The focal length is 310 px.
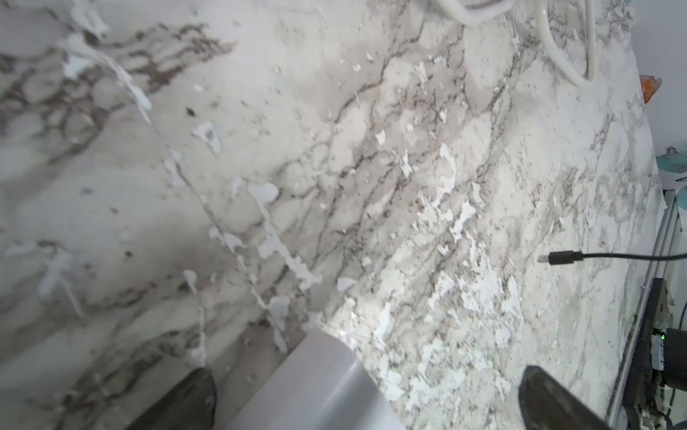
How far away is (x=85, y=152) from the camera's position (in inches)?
3.50

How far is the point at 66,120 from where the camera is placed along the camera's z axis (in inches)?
3.43

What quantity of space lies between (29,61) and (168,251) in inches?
2.24

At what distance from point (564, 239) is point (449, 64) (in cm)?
18.1

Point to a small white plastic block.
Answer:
(313,405)

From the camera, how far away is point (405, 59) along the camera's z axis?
0.159 m

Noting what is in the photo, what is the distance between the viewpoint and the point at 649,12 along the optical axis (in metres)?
0.429

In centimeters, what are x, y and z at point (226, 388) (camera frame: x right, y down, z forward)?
(-3.8, 5.3, 10.6)

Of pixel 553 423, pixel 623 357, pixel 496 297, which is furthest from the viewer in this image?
pixel 623 357

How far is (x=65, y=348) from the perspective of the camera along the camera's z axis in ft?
0.281

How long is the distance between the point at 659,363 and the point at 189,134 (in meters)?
0.501

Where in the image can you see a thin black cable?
[564,258]

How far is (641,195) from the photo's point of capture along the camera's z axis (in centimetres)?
39.8

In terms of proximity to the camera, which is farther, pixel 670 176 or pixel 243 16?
pixel 670 176

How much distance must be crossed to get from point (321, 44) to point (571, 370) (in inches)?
11.80

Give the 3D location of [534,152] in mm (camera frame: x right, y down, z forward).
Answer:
(150, -46, 231)

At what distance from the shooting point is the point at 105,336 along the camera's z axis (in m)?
0.090

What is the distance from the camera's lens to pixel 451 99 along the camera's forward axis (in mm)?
178

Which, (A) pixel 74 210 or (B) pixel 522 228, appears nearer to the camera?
(A) pixel 74 210
